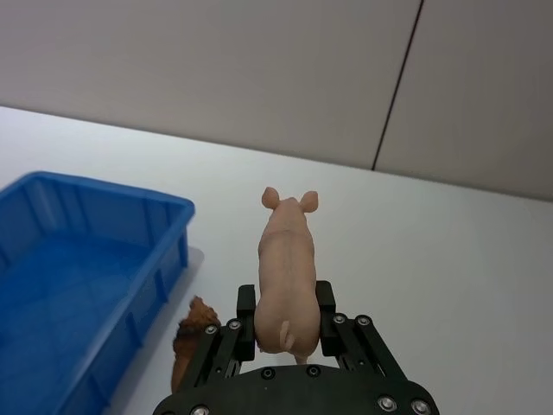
(1) Is the camera closer to the spot at pixel [329, 49] than to the spot at pixel [172, 234]?
1) Yes 2) No
Solution: 2
(2) Is the camera closer to the spot at pixel [354, 351] than to the pale pink doll seen at [285, 260]?
1) No 2) Yes
Solution: 2
(3) Is the camera closer to the spot at pixel [282, 394] than to the spot at pixel [151, 295]?
1) No 2) Yes
Solution: 2
(4) Is the camera closer to the spot at pixel [350, 253] than to the spot at pixel [346, 48]?
1) No 2) Yes
Solution: 2
(5) The pale pink doll seen at [285, 260] to the spot at pixel [282, 394], how far?
1) 1.6 cm 2) 6.7 cm 3) 0.8 cm 4) 3.2 cm
Solution: 2
